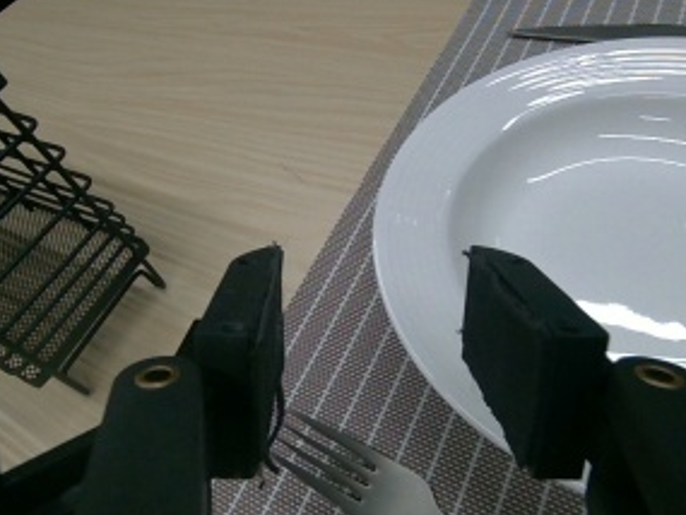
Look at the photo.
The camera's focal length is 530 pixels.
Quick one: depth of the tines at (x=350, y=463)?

Maybe 8in.

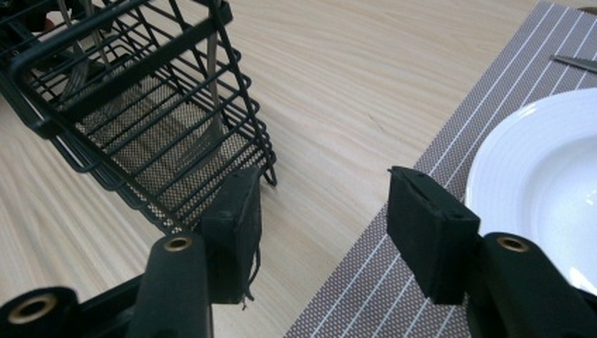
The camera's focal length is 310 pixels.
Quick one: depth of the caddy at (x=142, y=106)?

Maybe 11in.

